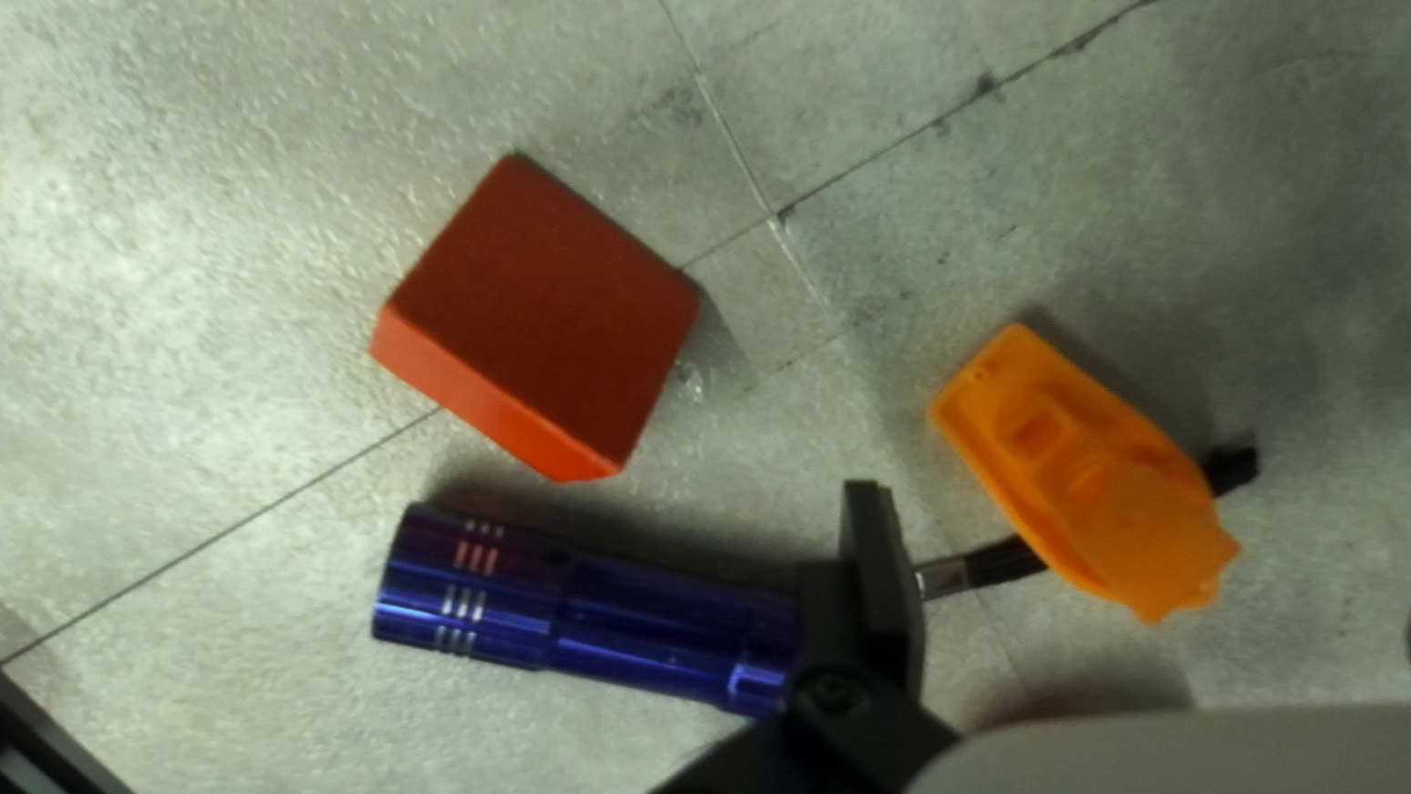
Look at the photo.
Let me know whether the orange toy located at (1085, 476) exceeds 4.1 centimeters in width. no
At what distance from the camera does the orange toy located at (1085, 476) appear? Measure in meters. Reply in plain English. The orange toy located at (1085, 476) is at a depth of 0.156 meters.
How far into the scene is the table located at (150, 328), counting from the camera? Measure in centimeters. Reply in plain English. From the viewpoint of this photo, the table located at (150, 328) is 16.3 centimeters away.
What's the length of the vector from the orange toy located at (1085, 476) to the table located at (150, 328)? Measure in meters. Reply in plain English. The Euclidean distance from the orange toy located at (1085, 476) to the table located at (150, 328) measures 0.156 meters.
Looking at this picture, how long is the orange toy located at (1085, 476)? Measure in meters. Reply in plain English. The estimated length of the orange toy located at (1085, 476) is 0.058 meters.
